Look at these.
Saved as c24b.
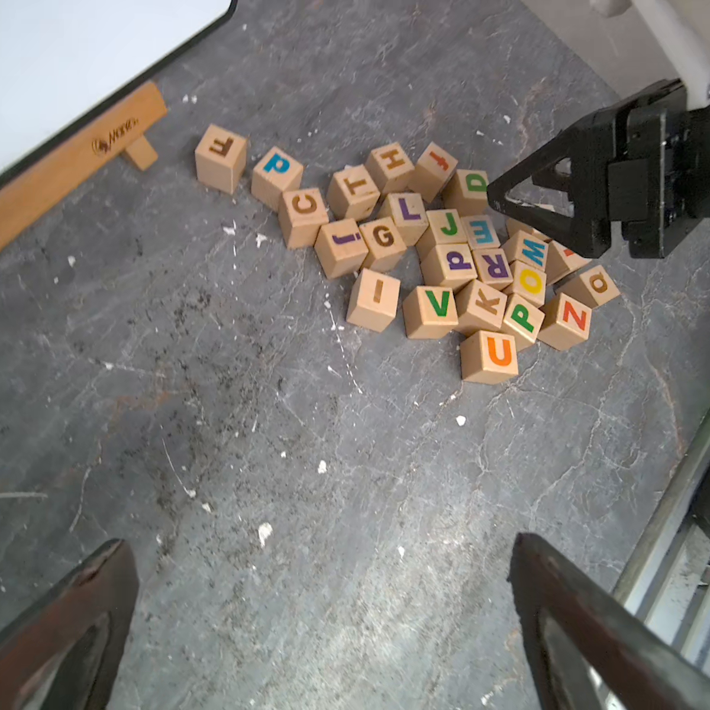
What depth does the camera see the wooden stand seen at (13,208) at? 22.4 centimetres
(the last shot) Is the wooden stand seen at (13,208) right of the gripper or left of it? left
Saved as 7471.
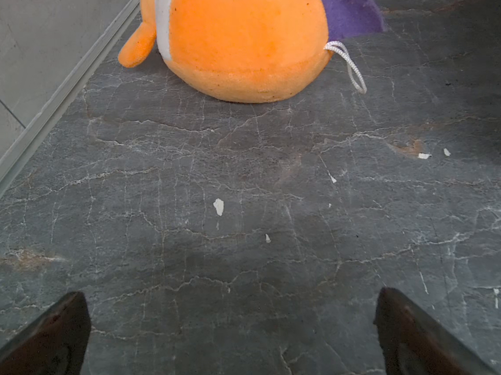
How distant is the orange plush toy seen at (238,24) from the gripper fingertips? 12.3 centimetres
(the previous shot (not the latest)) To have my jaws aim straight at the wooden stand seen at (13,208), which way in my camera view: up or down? up
